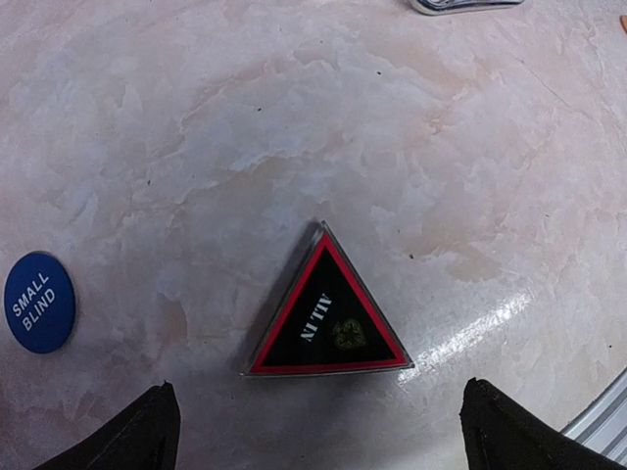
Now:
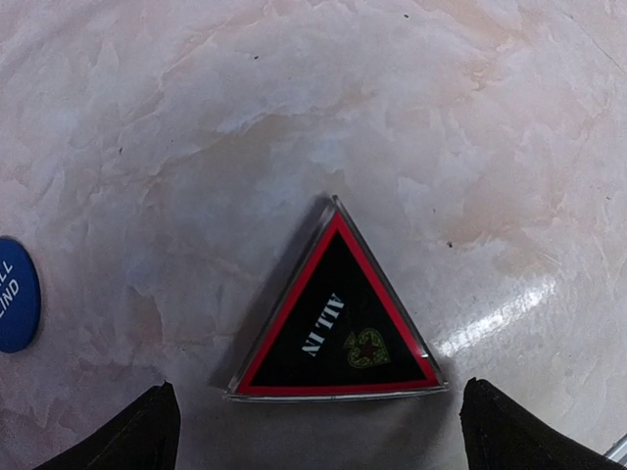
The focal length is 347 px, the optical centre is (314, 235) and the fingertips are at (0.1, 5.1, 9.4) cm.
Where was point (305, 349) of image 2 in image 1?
[303, 336]
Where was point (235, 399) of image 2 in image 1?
[248, 379]
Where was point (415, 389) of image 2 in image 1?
[388, 366]
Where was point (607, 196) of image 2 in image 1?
[546, 214]
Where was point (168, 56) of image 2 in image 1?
[185, 104]
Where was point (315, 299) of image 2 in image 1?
[310, 298]
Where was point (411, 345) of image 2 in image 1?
[384, 332]
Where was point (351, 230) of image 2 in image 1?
[335, 247]
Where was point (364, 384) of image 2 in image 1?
[348, 362]
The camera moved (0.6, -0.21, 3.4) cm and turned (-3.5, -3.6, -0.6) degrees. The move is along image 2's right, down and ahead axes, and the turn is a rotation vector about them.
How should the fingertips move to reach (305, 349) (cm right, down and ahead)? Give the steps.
Same point in image 1: (303, 336)
Lens distortion: small
With the camera's turn undone = (303, 336) rotated by (3.5, 3.6, 0.6) degrees = (324, 313)
Parallax in y = 313 − 349 = -36 px
Pixels from centre = 313 − 235 = 78 px
Depth = (focal length × move down − pixels from centre × move ahead) / parallax = (347 × (-0.21) − 78 × 3.4) / (-36) = (-72.87 − 265.2) / (-36) = -338.07 / (-36) = 9.4 cm
Right of the camera = (x − centre x) × depth / focal length = (305 − 314) × 9.4 / 347 = -0.2 cm
Down from the camera = (y − centre y) × depth / focal length = (349 − 235) × 9.4 / 347 = 3.1 cm
Offset = (right, down, depth) − fingertips = (-0.2, 3.1, 9.4) − (0.1, 5.1, 9.4) = (-0.3, -2.0, 0.0) cm
Between the fingers? maybe
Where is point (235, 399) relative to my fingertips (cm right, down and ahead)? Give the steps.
Same point in image 1: (248, 379)
Lens distortion: noticeable, but triangulation still works here
With the camera's turn undone = (248, 379) rotated by (3.5, 3.6, 0.6) degrees = (270, 353)
Parallax in y = 353 − 399 = -46 px
Pixels from centre = 353 − 235 = 118 px
Depth = (focal length × move down − pixels from centre × move ahead) / parallax = (347 × (-0.21) − 118 × 3.4) / (-46) = (-72.87 − 401.2) / (-46) = -474.07 / (-46) = 10.3 cm
Right of the camera ≈ -2.6 cm
Down from the camera ≈ 5.4 cm
Offset = (right, down, depth) − fingertips = (-2.6, 5.4, 10.3) − (0.1, 5.1, 9.4) = (-2.7, 0.3, 0.9) cm
Between the fingers? maybe
